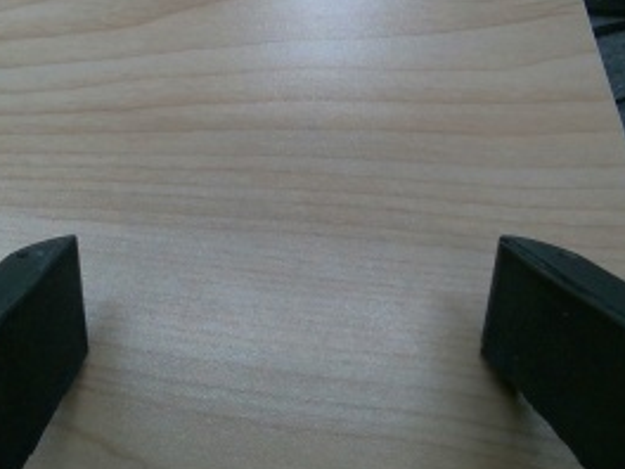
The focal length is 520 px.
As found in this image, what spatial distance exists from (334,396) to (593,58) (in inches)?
4.80

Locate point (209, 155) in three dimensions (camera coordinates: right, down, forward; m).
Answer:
(-0.026, -0.020, 0.125)

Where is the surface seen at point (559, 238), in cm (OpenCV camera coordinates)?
(5.5, 0.1, 12.5)

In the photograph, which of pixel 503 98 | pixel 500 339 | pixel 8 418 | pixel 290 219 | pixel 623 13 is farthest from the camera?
pixel 623 13

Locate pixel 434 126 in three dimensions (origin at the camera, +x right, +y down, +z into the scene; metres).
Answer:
(0.030, -0.028, 0.137)

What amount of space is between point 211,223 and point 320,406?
46 millimetres

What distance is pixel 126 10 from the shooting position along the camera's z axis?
14.6 cm

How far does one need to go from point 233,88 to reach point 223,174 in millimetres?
28

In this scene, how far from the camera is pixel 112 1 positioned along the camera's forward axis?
0.482 feet

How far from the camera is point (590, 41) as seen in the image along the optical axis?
0.159 metres

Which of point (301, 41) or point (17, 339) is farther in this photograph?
point (301, 41)

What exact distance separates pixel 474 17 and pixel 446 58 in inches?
0.79

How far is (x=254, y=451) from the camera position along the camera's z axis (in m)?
0.095

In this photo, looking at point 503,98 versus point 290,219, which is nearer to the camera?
point 290,219

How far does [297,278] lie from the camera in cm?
11.2

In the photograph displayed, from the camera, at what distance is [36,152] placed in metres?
0.119

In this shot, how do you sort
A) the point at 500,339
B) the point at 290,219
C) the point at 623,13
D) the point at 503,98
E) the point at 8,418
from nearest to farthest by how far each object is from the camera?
the point at 8,418 < the point at 500,339 < the point at 290,219 < the point at 503,98 < the point at 623,13

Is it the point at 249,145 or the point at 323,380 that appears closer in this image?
the point at 323,380

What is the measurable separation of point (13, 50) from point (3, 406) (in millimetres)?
114

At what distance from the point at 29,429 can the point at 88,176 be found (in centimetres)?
6.7

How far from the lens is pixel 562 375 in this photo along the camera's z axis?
78 millimetres

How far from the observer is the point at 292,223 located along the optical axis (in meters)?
0.119

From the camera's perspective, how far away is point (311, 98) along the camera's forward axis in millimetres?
137
